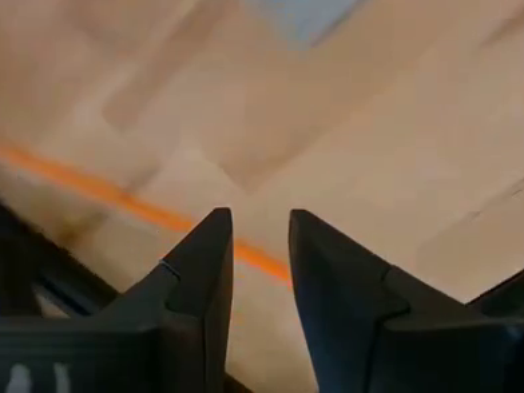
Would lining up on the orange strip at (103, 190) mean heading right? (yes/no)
no
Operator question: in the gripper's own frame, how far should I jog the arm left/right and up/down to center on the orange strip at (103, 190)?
Go 7.9 cm to the left and 4.5 cm down.
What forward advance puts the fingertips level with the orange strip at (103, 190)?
12.4 cm along the approach axis.
